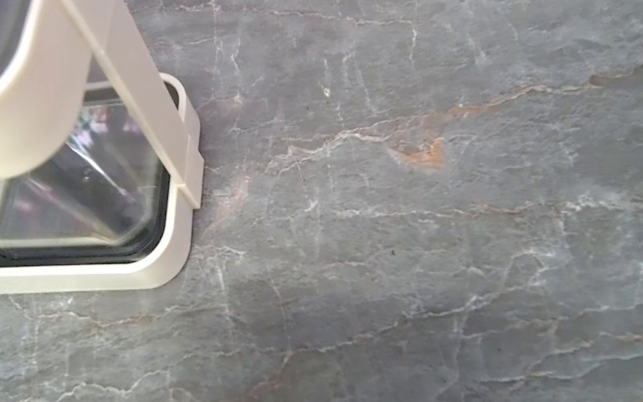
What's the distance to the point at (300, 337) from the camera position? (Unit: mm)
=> Roughly 147 millimetres
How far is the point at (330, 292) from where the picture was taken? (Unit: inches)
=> Roughly 6.0 inches
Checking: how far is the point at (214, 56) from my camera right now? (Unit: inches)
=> Roughly 7.9 inches
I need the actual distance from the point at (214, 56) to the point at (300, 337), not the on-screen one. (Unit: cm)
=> Roughly 12.7 centimetres
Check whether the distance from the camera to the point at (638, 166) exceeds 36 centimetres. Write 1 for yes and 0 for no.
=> 0
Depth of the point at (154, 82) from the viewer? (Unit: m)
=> Roughly 0.130 metres
